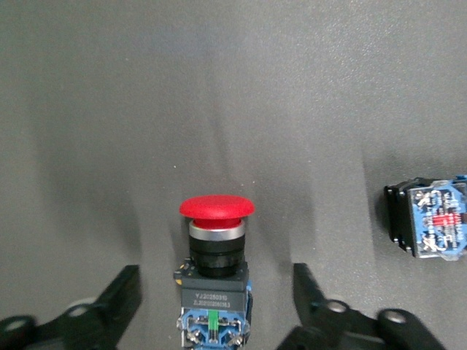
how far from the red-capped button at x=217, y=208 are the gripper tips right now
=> 5.6 centimetres.
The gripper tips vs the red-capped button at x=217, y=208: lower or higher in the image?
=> Lower.
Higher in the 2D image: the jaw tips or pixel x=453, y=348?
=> The jaw tips.
